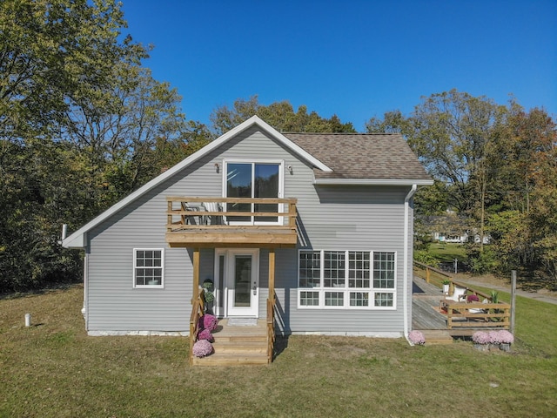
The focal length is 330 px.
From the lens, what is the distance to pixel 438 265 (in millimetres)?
26953

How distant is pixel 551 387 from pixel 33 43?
2225 centimetres

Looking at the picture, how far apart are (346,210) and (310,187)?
55.5 inches

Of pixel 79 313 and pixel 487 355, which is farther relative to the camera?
pixel 79 313

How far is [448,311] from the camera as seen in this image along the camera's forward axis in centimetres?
1034

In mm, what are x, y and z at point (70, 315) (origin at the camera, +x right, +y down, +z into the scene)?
(-7898, 4040, 12547)

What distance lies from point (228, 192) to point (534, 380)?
31.4 ft

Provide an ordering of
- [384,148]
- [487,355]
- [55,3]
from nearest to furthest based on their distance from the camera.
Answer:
[487,355]
[384,148]
[55,3]

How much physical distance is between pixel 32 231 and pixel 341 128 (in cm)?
3302

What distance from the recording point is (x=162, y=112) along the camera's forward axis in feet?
74.5

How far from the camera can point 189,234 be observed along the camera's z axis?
916 centimetres

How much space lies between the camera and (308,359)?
29.5 feet

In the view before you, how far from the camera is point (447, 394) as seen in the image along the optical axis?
24.0 ft

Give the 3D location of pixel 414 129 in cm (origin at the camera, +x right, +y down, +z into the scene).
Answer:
(1221, -714, 2969)

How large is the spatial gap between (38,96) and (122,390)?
54.7 ft

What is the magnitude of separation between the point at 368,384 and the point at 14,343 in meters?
10.0

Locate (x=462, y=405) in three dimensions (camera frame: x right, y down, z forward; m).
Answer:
(3.84, 4.10, 6.91)

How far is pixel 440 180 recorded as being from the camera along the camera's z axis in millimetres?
28922

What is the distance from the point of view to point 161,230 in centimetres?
1062

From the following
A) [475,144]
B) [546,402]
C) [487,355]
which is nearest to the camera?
[546,402]

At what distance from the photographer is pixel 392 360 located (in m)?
9.04

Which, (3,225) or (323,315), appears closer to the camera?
(323,315)

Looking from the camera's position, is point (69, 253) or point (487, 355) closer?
point (487, 355)
